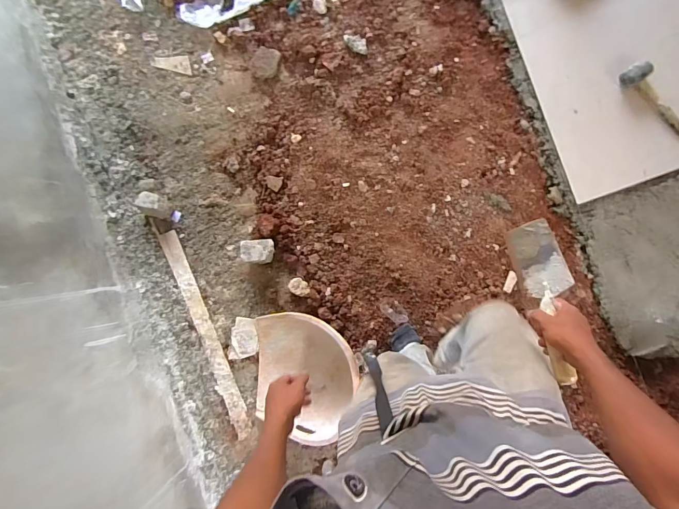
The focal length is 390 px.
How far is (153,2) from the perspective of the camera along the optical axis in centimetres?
140.3

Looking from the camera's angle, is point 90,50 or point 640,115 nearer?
point 640,115

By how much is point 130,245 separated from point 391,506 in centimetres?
135.0

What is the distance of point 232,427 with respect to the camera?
138.0cm

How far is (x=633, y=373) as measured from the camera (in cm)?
118.6

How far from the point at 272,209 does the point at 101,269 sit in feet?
1.796

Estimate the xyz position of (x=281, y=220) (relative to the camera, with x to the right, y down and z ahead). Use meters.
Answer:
(-0.195, -0.121, 1.371)

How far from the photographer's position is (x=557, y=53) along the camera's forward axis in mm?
1185

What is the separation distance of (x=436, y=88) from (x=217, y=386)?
1.280 m

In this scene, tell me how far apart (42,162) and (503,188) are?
1392 millimetres

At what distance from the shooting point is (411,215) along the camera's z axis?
4.255 feet

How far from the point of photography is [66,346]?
105.1cm

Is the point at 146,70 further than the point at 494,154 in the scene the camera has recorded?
Yes

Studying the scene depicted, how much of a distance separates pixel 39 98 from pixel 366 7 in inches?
42.07

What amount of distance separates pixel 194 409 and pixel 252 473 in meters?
0.949

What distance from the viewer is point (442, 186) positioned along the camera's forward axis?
4.185 feet

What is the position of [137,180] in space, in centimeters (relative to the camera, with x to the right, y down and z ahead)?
(-70.7, -26.5, 144.9)

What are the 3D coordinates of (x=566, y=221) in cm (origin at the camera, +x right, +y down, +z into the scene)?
(76.5, -11.1, 122.1)

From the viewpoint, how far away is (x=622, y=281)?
3.851 feet

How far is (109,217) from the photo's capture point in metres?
1.375
